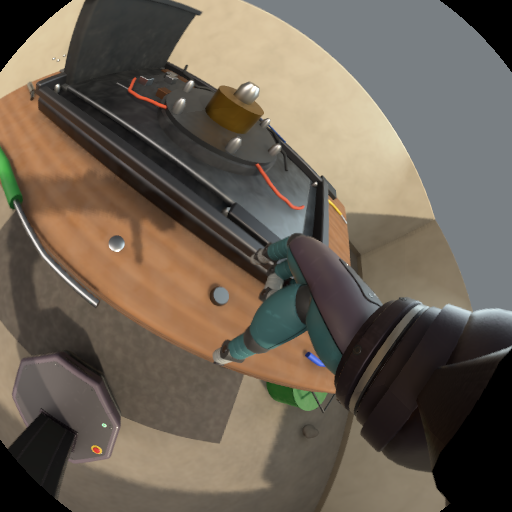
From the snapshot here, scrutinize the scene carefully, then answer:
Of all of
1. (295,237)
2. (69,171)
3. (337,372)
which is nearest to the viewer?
(337,372)

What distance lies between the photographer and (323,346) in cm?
7.3

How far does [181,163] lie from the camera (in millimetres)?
345

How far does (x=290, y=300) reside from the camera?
0.315 ft

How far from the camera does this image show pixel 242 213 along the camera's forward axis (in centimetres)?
38.0

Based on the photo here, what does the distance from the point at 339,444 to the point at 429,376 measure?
266.6 cm

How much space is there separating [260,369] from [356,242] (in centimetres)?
306.6

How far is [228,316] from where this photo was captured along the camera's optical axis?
0.369 m

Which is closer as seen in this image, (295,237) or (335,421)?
(295,237)

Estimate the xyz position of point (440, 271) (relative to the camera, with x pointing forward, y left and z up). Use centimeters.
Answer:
(160.8, -236.4, -19.9)

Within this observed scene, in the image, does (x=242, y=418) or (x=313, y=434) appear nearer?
(x=242, y=418)

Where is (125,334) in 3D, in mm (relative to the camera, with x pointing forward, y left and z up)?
(776, 687, -413)

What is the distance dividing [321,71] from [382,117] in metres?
0.846

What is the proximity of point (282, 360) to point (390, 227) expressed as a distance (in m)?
2.959

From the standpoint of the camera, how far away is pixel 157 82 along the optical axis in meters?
0.384

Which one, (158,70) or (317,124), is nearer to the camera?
(158,70)

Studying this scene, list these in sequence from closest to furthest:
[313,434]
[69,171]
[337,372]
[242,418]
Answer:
[337,372]
[69,171]
[242,418]
[313,434]

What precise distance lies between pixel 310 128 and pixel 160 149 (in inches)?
84.38

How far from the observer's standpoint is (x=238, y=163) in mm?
409

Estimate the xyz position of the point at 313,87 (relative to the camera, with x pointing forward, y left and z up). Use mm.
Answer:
(1427, -628, 1839)

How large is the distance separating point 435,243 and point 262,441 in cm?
307.3

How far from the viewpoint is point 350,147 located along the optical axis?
183.3 centimetres

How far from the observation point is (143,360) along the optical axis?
0.778 m
